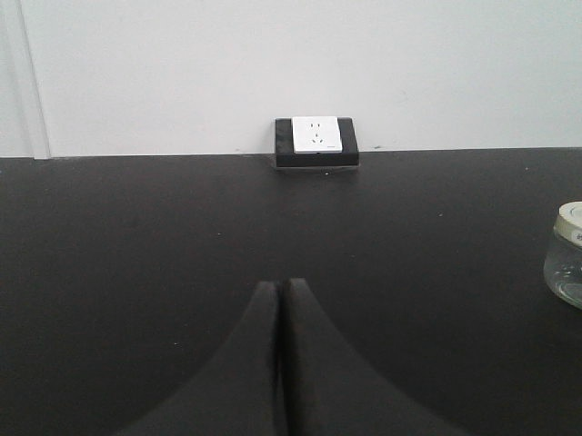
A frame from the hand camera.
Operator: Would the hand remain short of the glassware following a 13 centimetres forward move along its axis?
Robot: yes
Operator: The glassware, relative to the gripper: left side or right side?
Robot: right
